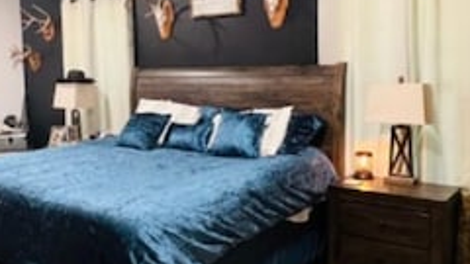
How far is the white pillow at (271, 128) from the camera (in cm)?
332.8
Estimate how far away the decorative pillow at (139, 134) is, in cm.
384.0
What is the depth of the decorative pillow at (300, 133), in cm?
333.4
